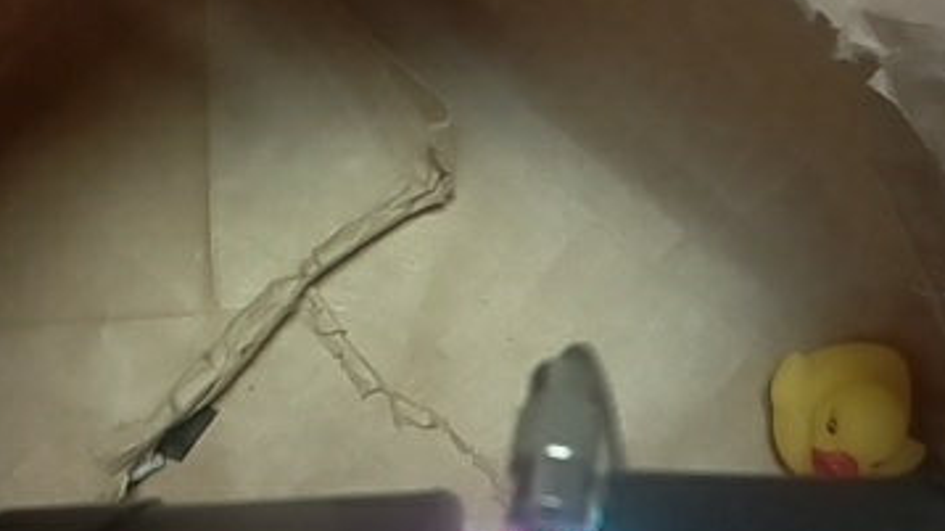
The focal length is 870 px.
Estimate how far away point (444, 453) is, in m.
0.195
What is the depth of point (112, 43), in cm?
20.3
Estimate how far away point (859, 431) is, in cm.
20.1
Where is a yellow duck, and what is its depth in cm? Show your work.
Position in the image: (838, 397)
Edges: (774, 410), (909, 410)
Size in the image = 909 - 774 = 135 px
Actual size ≈ 3.2 cm
Depth = focal length * actual size / size in the image = 870 * 3.2 / 135 = 20.6 cm
